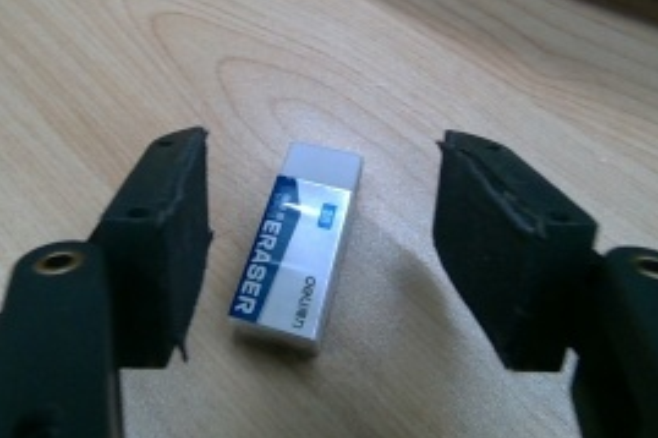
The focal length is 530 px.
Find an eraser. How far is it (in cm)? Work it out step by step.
Pixel: (287, 282)
Endpoints: (257, 232), (340, 254)
Size in pixels = √((340 − 257)² + (254 − 232)²) = 86 px
Real size ≈ 1.7 cm
Distance from the camera = focal length × real size ÷ size in pixels = 530 × 1.7 ÷ 86 = 10.5 cm
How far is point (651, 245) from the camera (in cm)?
11.5
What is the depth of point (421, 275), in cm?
11.4
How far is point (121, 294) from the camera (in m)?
0.07
